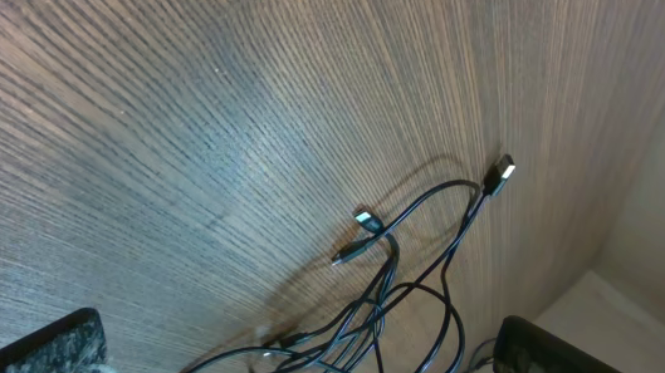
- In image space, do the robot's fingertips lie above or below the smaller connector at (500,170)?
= below
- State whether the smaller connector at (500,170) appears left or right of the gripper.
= right
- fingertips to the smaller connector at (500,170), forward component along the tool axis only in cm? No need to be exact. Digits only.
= 20
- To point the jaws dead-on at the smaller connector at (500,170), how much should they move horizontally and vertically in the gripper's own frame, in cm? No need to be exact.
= 14 right, 4 down
